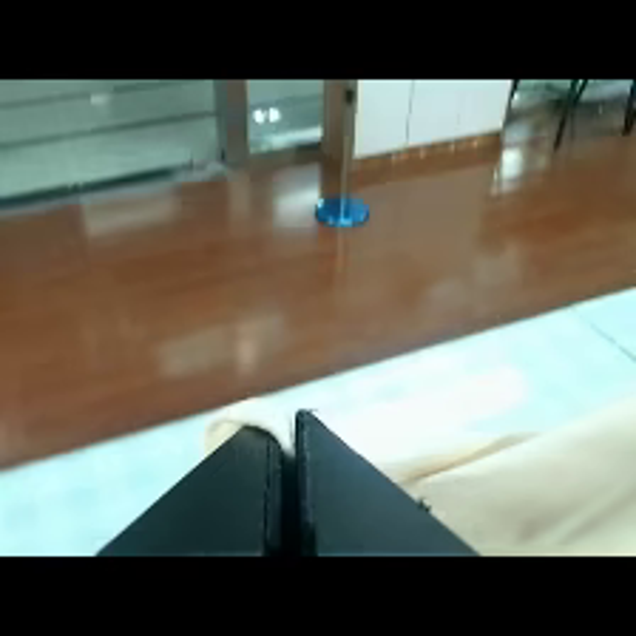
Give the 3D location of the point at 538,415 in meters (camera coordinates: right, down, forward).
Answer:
(0.346, 0.125, 0.978)

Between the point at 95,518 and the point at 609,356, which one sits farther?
the point at 609,356

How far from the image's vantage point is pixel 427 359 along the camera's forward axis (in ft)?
3.507

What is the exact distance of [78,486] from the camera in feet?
2.873

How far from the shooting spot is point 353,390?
1.015 meters

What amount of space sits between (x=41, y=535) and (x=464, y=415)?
58.3 centimetres

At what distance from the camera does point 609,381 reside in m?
1.034

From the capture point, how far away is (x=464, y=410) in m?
0.985

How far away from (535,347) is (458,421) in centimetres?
22.0

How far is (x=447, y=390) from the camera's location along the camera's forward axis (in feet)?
3.334

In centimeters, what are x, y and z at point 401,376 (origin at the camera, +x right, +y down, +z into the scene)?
(16.0, 7.2, 103.8)

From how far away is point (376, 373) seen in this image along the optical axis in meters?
1.043

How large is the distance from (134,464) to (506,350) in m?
0.596

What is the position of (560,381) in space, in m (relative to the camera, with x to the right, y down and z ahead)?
(0.400, 0.080, 1.033)

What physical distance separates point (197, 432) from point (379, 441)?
0.251 metres

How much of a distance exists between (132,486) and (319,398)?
293mm

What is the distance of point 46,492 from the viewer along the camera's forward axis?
0.868 m

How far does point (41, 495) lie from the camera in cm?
86.3

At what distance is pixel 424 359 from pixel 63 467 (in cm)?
55.1
